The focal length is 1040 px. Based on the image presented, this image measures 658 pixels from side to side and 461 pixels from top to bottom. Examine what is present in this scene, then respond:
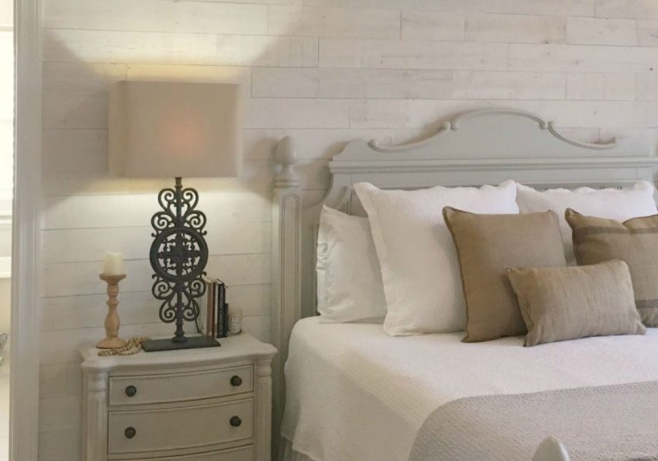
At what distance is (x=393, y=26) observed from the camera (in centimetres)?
392

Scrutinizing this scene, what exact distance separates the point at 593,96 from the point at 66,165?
212 cm

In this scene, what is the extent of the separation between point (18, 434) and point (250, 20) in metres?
1.65

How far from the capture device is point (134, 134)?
10.9 ft

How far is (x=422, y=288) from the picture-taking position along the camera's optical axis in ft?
11.3

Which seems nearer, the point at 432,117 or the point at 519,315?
the point at 519,315

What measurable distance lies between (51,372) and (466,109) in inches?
72.5

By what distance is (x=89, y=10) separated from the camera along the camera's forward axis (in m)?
3.52

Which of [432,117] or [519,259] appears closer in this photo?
[519,259]

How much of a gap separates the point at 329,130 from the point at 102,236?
3.01 ft

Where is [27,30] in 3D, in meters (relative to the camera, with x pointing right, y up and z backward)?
(-1.01, 0.67, -3.44)

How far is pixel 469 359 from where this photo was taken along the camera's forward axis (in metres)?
3.06

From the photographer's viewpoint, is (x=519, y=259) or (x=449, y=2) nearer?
(x=519, y=259)

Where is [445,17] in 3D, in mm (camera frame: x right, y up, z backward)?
(450, 823, -3993)

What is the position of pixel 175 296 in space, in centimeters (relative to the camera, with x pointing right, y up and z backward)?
(-55, -24, -373)

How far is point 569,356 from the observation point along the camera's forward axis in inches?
121

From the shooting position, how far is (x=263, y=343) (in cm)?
361

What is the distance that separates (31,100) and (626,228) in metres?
2.07

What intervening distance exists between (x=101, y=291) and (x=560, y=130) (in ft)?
6.30

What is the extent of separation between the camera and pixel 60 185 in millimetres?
3541

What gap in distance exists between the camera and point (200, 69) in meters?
3.67
